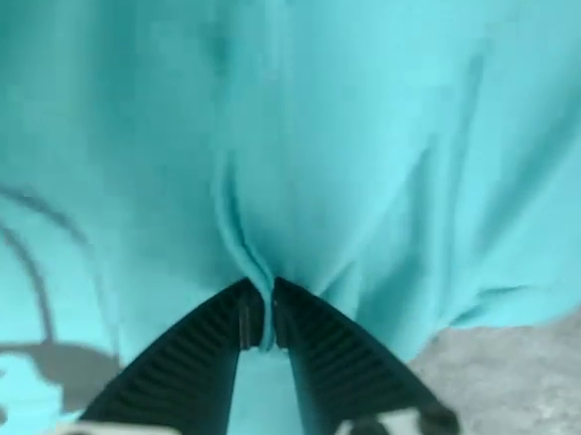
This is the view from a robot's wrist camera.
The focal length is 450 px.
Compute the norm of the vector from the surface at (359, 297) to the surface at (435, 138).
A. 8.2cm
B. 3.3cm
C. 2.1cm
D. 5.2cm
D
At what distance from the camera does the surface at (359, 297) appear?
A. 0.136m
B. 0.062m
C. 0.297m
A
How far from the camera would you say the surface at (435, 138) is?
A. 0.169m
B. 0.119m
B
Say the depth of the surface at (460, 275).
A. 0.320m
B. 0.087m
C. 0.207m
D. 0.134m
D
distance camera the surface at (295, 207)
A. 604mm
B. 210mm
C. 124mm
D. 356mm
C
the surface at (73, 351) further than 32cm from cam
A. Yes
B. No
B
